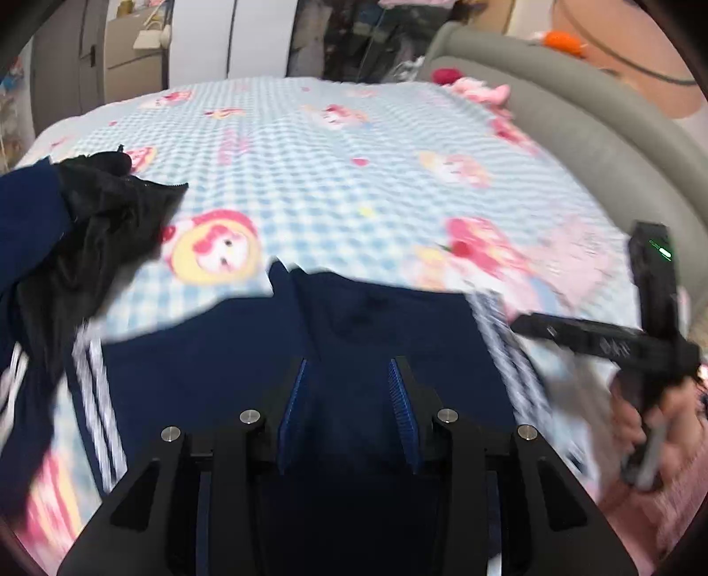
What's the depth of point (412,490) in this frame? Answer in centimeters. Its depth is about 13.4 centimeters.
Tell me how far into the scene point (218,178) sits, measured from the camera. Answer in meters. Roughly 0.344 meters from the viewpoint.
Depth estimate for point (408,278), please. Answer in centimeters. About 27.4 centimeters.
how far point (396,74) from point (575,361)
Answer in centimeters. Estimated: 156.3 centimeters.
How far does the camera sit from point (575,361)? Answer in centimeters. Somewhere near 21.8 centimeters.
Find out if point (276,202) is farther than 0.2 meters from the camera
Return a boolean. True
